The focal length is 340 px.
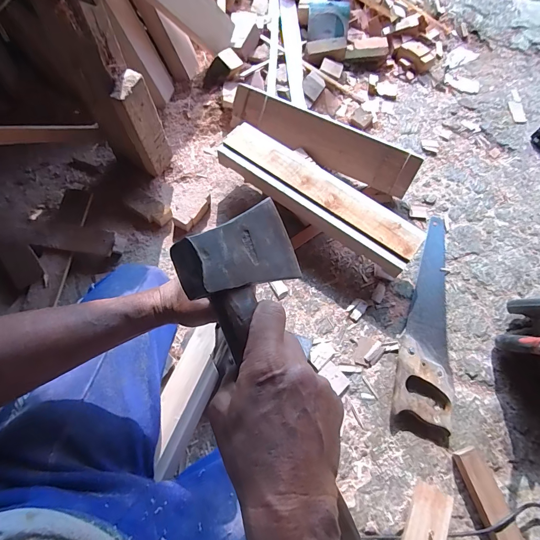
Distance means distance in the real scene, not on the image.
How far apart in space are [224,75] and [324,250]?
0.629m

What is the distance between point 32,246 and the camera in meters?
0.748

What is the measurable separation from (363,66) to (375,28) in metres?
0.150

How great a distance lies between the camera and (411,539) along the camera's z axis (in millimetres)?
571

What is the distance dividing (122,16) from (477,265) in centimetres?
108.0

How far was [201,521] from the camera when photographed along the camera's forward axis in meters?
0.386

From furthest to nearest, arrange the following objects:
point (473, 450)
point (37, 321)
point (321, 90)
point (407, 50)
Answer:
point (407, 50), point (321, 90), point (473, 450), point (37, 321)

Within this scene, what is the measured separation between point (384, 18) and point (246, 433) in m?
1.445

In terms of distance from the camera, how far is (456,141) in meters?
1.040

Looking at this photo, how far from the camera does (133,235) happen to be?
2.713 ft

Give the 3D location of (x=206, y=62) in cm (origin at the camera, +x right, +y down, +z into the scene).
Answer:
(-20.8, -68.4, 111.8)

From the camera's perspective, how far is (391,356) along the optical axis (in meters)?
0.730

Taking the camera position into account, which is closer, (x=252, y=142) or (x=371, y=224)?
(x=371, y=224)

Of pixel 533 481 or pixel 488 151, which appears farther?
pixel 488 151

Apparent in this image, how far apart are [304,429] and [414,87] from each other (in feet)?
4.078

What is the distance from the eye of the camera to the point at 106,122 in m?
0.744

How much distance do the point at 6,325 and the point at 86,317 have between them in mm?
70

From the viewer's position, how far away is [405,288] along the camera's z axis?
2.647ft

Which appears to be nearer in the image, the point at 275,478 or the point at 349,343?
the point at 275,478

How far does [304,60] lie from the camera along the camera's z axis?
109.1 cm

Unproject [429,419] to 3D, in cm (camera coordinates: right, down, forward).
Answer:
(30.6, 28.7, 65.3)

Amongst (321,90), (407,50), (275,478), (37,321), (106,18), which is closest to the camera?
(275,478)

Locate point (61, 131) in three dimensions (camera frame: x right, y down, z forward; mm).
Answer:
(-432, -285, 701)
